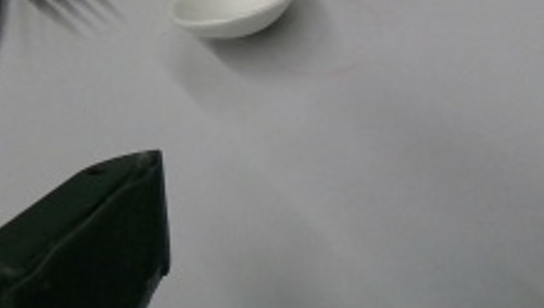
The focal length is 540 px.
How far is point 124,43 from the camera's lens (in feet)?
0.661

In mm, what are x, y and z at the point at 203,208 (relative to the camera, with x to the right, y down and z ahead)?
(-18, 15, 153)

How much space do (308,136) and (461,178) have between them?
0.150 feet

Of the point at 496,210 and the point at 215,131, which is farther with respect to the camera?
the point at 215,131

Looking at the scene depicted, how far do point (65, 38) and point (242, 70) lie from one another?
7.5 centimetres

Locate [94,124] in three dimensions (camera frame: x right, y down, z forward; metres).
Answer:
(-0.055, -0.010, 0.181)

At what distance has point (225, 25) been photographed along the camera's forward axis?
0.546 feet

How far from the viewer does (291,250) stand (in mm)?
138

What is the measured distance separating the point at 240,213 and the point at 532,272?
76mm

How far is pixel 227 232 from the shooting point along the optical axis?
5.74 inches

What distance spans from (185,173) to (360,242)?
0.056 meters

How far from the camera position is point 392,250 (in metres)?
0.130

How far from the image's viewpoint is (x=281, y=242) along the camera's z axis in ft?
0.459

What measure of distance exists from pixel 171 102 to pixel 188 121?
0.45 inches

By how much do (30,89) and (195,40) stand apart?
58 millimetres

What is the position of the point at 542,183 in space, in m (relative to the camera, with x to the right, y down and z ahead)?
(0.069, 0.008, 0.128)

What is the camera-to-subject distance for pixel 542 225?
12.2cm

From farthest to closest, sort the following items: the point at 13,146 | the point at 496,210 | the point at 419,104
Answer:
1. the point at 13,146
2. the point at 419,104
3. the point at 496,210

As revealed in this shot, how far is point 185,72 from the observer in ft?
0.606

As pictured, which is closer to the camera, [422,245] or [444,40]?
[422,245]

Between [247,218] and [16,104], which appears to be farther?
[16,104]

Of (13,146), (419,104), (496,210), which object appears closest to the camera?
(496,210)

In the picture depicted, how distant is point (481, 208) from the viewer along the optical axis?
0.424ft
